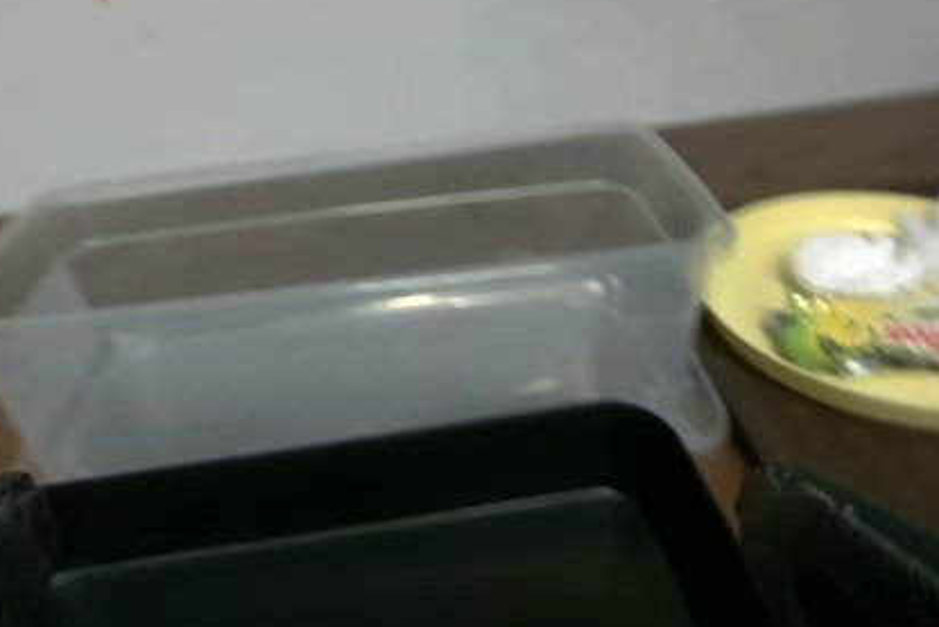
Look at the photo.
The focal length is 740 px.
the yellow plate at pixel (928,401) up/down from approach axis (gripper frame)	down by 12 centimeters
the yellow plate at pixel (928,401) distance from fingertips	32 centimeters
